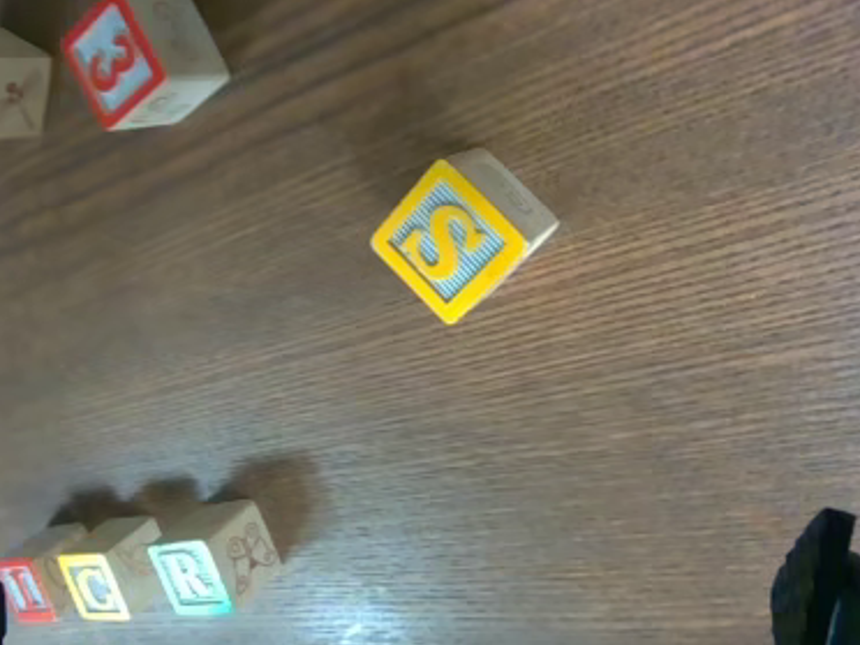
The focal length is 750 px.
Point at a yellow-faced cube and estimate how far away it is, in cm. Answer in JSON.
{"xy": [112, 581], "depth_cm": 29.1}
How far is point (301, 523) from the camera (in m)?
0.276
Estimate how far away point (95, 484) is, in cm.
32.5
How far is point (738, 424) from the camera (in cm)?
19.5
